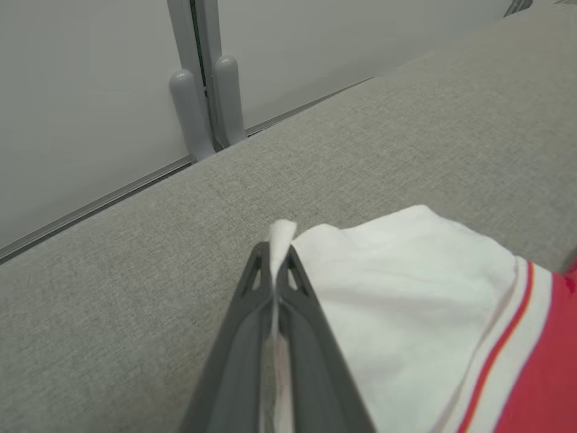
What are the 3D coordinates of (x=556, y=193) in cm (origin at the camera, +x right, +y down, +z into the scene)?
(18.6, -1.6, 20.1)

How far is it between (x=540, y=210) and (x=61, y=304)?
28.2 centimetres

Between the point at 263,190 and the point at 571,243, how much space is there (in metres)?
0.19

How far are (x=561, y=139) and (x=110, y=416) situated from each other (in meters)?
0.35

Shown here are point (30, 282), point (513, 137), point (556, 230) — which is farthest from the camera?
point (513, 137)

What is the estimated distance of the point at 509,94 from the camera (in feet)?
0.88

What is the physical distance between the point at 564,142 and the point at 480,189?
0.12 meters

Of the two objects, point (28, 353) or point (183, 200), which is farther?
point (183, 200)

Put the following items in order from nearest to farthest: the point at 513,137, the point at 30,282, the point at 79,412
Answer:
the point at 79,412 → the point at 30,282 → the point at 513,137

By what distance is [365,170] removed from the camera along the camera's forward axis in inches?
7.59

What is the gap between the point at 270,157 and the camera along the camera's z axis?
0.20 metres

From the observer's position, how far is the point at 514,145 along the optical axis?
8.85 inches

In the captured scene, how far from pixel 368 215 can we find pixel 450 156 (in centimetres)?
8.9

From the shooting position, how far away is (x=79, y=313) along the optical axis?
0.13 meters

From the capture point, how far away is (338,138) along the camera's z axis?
21.2 cm

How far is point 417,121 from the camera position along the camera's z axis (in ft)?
0.76

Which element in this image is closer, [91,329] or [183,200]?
[91,329]

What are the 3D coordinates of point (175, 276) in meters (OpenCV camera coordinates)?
(-0.056, 0.030, 0.143)

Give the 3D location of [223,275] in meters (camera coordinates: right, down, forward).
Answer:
(-0.032, 0.029, 0.144)

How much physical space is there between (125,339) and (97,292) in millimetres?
29

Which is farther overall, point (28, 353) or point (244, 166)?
point (244, 166)

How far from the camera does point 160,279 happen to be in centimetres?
14.2

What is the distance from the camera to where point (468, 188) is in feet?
0.63
